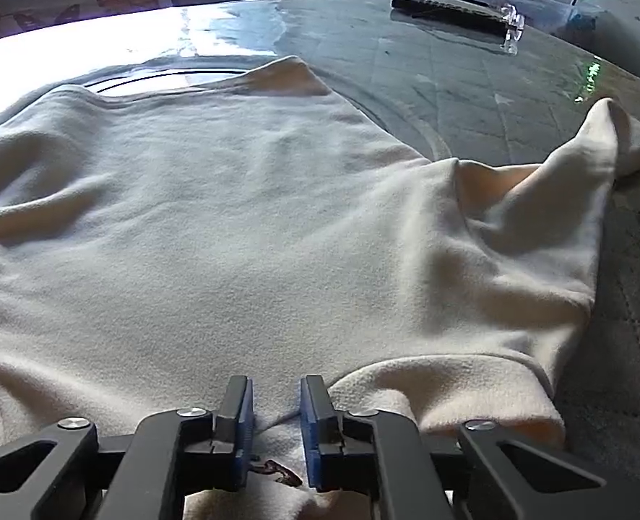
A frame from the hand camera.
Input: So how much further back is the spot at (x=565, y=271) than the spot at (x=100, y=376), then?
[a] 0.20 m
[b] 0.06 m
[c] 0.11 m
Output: b
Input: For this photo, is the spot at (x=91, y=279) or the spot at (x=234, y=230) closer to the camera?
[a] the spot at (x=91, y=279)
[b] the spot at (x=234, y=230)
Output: a
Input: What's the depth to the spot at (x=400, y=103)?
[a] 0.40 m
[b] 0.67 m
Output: a
